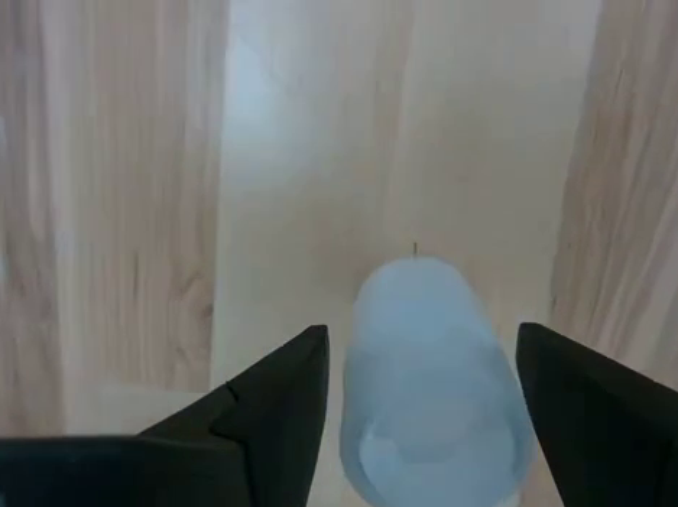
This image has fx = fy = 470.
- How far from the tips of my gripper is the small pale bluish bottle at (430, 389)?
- 24mm
